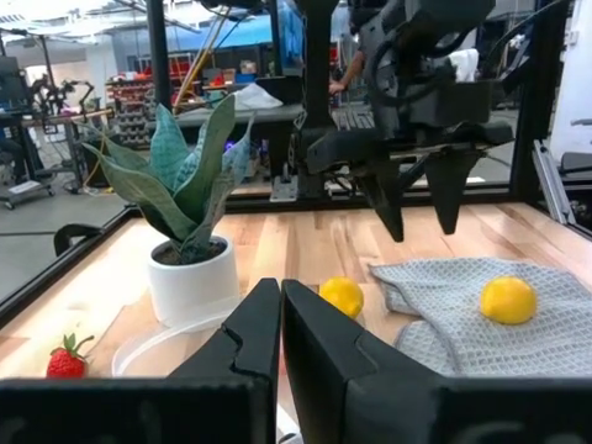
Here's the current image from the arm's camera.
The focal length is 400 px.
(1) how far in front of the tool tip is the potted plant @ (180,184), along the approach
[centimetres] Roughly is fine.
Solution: Estimated 29cm.
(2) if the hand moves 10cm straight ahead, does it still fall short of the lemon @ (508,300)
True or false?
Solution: true
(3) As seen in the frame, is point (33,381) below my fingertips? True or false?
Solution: True.
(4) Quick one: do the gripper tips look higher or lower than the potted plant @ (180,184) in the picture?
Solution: The gripper tips are lower in the picture.
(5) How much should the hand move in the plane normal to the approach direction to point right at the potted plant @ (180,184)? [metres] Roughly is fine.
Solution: Move 0.07m left and 0.04m down.
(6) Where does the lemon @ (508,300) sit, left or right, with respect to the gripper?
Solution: For the lemon @ (508,300), it's right.
